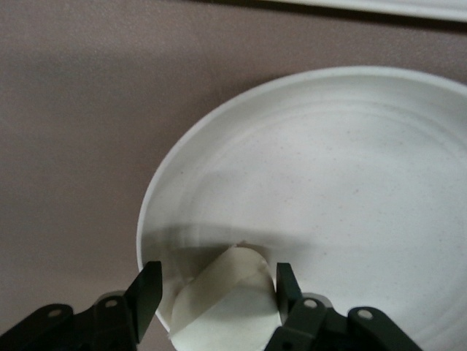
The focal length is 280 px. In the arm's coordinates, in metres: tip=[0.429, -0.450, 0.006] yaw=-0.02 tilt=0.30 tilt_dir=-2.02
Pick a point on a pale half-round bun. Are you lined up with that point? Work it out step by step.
Pale half-round bun: at (227, 300)
Where the gripper would land: (218, 285)
Error right in the picture ≈ 0.010 m
Error up in the picture ≈ 0.016 m, after correcting for the viewing angle (in raw pixels, the point is below the landing spot)
Picture right, in the arm's axes = (cos(yaw), sin(yaw)) = (cos(-0.02), sin(-0.02)) = (1.000, -0.020)
Picture up, in the arm's axes = (-sin(yaw), cos(yaw)) = (0.020, 1.000)
Move = error right · picture right + error up · picture up = 0.010 · (1.000, -0.020) + 0.016 · (0.020, 1.000) = (0.010, 0.016) m
Target = tip + move = (0.429, -0.450) + (0.010, 0.016) = (0.439, -0.434) m
Length of the move = √(0.010² + 0.016²) = 0.019 m
Lined up (within 0.02 m)? 0.019 < 0.02, so yes
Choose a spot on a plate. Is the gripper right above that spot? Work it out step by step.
Plate: at (336, 183)
Where the gripper would land: (218, 285)
Error right in the picture ≈ 0.061 m
Error up in the picture ≈ 0.062 m
Picture right, in the arm's axes = (cos(yaw), sin(yaw)) = (cos(-0.02), sin(-0.02)) = (1.000, -0.020)
Picture up, in the arm's axes = (-sin(yaw), cos(yaw)) = (0.020, 1.000)
Move = error right · picture right + error up · picture up = 0.061 · (1.000, -0.020) + 0.062 · (0.020, 1.000) = (0.062, 0.061) m
Target = tip + move = (0.429, -0.450) + (0.062, 0.061) = (0.491, -0.389) m
Length of the move = √(0.062² + 0.061²) = 0.087 m
Lined up (within 0.02 m)? 0.087 ≥ 0.02, so no
